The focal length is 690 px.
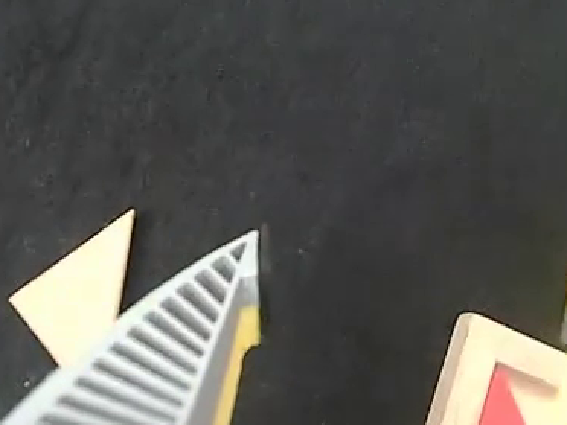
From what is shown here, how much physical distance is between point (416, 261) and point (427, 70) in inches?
2.31

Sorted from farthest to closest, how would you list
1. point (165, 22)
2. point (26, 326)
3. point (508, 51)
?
point (508, 51) > point (165, 22) > point (26, 326)

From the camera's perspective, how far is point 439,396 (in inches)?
7.47

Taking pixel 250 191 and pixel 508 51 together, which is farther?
pixel 508 51

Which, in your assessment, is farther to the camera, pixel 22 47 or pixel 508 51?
pixel 508 51

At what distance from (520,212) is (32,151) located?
139 millimetres

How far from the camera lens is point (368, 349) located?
0.19 metres

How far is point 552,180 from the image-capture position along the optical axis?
212 millimetres

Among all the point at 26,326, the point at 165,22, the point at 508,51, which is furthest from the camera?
the point at 508,51

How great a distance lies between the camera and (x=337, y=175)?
0.20 m

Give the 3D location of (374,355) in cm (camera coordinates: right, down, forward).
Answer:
(2.4, 3.8, 19.0)

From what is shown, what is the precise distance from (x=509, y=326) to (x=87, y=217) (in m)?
0.12

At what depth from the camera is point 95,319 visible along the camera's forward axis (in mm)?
172

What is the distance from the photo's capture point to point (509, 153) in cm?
21.1

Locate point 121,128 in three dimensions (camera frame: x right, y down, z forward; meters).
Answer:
(-0.043, -0.022, 0.184)

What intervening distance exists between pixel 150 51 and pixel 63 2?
2.6 centimetres

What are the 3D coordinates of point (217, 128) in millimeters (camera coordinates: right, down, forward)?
(-18, -23, 190)

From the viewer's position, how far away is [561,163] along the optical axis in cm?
21.4

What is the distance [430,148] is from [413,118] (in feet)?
0.03

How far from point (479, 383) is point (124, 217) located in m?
0.10

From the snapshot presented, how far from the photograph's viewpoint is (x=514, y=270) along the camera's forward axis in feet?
0.67

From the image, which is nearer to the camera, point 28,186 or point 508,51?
point 28,186

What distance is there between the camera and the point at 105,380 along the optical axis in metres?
0.09
